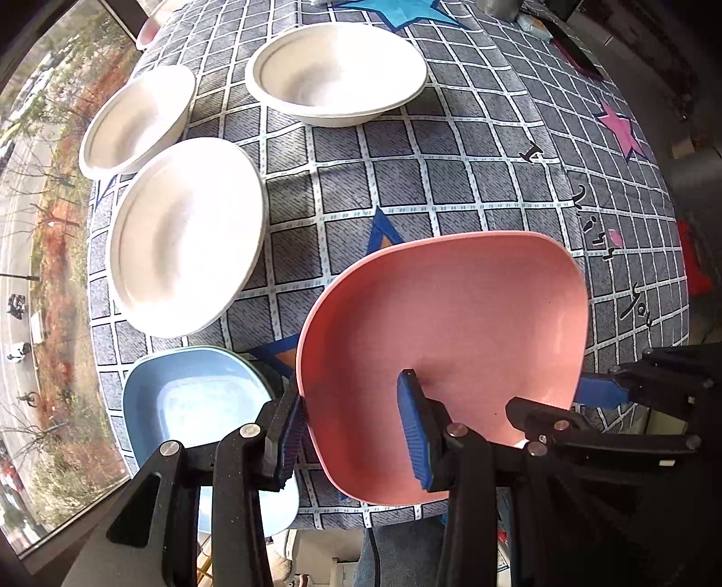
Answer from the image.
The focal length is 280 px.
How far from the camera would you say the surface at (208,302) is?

Close to 20.4 centimeters.

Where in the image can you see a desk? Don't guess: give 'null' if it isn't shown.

(451,181)

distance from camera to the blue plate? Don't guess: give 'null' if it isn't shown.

It's about 23.8 centimeters away.

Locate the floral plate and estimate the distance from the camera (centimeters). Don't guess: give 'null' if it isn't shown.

null

